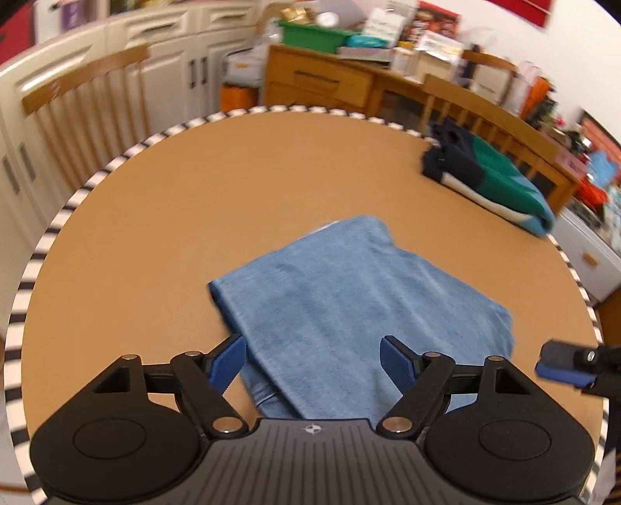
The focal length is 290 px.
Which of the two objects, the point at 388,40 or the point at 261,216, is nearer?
the point at 261,216

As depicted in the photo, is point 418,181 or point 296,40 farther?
point 296,40

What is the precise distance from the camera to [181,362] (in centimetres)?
8.9

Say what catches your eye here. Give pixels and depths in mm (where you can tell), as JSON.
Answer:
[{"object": "wooden sideboard", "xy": [321, 83], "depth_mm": 903}, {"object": "folded light-blue garment", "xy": [349, 303]}, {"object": "green crate", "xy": [310, 33], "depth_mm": 773}, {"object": "wooden spindle-back chair", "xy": [85, 97]}]

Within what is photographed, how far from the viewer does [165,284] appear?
262 mm

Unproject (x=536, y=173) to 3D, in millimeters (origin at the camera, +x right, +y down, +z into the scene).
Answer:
(786, -341, 745)

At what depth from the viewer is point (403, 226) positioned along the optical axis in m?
0.372

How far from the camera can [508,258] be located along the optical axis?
37.9cm

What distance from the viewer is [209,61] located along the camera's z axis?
3.474 ft

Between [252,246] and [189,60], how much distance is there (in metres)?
1.229

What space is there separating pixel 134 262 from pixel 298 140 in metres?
0.347

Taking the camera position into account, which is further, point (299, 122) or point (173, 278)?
point (299, 122)

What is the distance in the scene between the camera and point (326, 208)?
36.8 centimetres

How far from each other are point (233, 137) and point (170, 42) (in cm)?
91.9

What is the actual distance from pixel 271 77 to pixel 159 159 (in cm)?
82.4

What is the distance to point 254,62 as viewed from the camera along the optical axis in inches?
38.54

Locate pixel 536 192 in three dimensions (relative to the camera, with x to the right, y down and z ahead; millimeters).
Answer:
(466, -162, 450)

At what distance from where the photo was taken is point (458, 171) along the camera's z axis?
0.443m
